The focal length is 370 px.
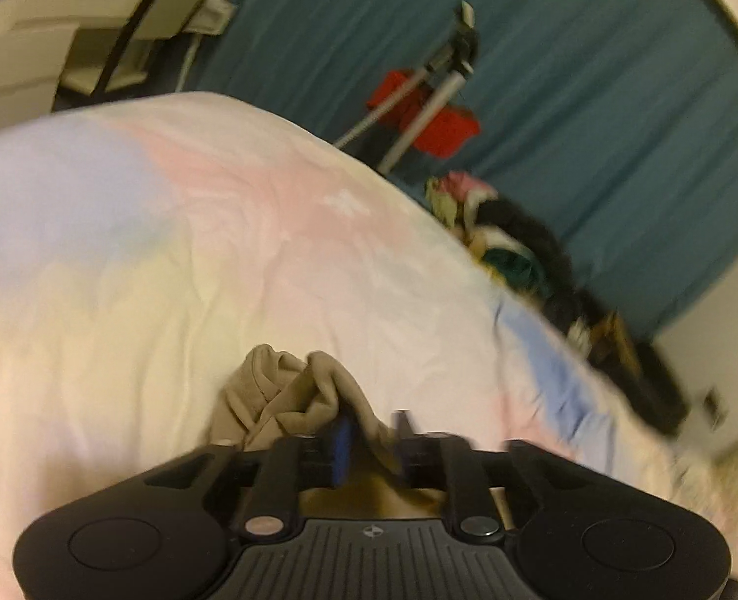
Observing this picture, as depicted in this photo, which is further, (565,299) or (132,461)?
(565,299)

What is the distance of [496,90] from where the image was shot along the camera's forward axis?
4.427 ft

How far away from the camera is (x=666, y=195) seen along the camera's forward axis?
1343 millimetres

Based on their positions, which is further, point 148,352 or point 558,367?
point 558,367

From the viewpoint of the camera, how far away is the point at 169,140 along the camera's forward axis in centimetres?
35.4

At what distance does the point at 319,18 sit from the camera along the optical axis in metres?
1.303

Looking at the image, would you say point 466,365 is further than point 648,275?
No

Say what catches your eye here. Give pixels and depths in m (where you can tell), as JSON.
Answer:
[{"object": "pastel bedspread", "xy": [173, 263], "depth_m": 0.262}, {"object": "tan garment", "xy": [292, 392]}, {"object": "blue curtain", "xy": [592, 110], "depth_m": 1.277}]

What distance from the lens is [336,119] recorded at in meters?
1.542

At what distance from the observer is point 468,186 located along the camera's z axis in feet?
4.488

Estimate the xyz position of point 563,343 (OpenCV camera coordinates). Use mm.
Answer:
(394, 83, 675)

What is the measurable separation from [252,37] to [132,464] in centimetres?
185.9

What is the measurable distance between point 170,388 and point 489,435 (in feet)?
0.978

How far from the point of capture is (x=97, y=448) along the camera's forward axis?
0.478 feet

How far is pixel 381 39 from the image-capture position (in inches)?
52.21

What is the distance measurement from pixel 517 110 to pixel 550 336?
3.956 feet

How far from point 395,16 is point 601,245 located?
1.440 m

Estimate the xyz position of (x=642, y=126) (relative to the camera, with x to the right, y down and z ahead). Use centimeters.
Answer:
(126.5, -84.4, 123.0)
